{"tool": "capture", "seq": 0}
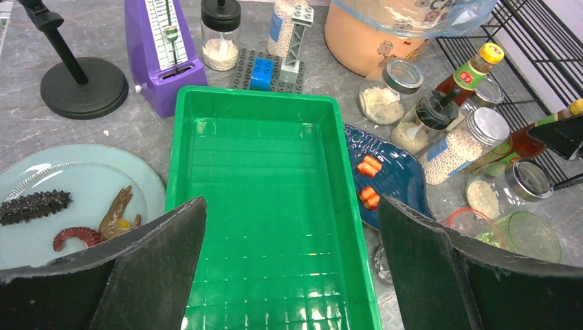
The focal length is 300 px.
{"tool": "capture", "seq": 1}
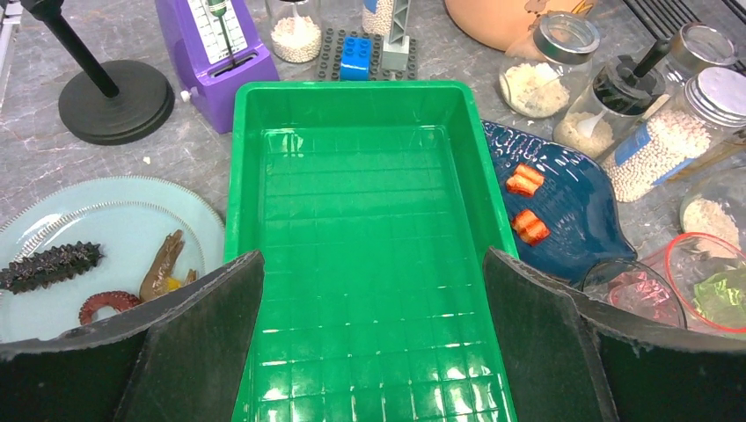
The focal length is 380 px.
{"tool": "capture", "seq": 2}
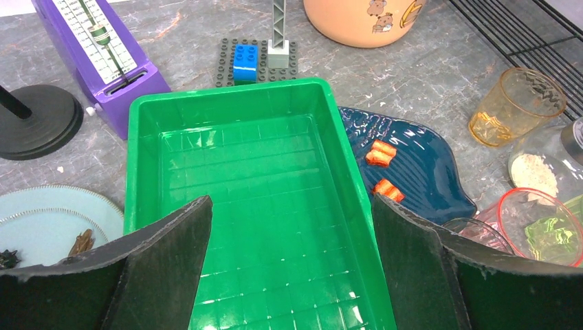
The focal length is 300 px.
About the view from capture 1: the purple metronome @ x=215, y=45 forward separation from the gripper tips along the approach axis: 27.8 cm
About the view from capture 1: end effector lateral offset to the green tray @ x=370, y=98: 0.6 cm left
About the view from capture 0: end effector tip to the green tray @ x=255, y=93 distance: 33.7 cm
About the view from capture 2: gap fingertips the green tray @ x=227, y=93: 26.0 cm
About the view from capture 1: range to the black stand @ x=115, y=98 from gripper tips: 41.5 cm
